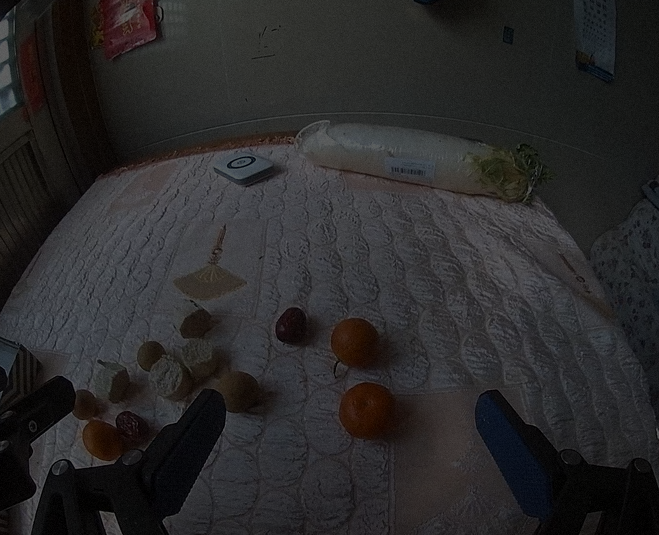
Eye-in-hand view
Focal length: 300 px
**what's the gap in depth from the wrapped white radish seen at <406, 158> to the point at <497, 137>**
33.5 cm.

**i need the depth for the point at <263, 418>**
17.2 cm.

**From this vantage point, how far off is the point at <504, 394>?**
17.1 cm.

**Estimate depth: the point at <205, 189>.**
39.1 cm.

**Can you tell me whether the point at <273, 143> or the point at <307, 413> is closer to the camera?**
The point at <307, 413>.

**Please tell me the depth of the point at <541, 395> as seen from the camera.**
16.4 cm.

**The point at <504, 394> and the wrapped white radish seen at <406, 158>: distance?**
27.6 cm.

